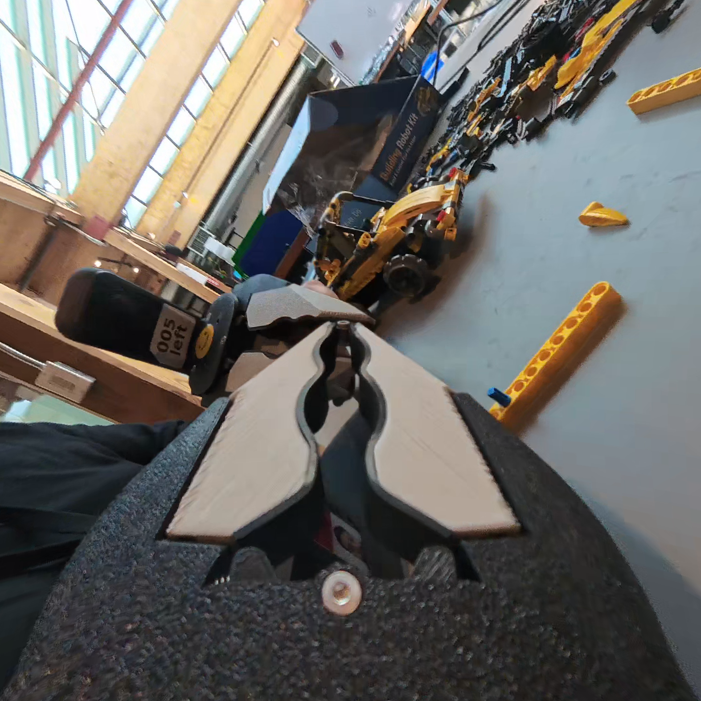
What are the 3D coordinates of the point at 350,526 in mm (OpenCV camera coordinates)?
(0, 170, 338)

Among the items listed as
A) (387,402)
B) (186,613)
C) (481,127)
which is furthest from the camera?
(481,127)

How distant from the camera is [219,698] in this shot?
0.040 m

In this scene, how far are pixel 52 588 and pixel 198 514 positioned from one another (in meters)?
0.325

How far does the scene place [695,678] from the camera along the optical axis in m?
0.076

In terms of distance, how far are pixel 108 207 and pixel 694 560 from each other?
6278 mm

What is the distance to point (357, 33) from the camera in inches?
114.97

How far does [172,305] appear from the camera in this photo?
24.7 cm

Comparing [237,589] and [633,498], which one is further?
[633,498]

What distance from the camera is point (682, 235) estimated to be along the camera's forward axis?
0.137 m

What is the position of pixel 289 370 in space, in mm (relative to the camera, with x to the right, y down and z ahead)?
(-18, 7, 106)

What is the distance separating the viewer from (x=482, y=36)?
2.251 feet

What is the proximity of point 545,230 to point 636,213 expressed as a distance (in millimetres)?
51

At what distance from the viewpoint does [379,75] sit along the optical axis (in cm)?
308.0

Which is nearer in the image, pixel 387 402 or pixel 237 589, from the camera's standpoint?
pixel 237 589

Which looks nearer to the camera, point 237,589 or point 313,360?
point 237,589

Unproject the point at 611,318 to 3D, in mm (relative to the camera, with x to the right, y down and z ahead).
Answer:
(101, -12, 142)

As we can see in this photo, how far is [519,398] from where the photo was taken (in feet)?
0.487

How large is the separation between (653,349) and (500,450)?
0.083 m

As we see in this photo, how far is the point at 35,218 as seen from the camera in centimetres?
443.4

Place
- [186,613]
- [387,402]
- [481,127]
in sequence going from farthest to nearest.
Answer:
[481,127], [387,402], [186,613]

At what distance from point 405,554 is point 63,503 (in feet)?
1.343

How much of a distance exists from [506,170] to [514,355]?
19.4 cm
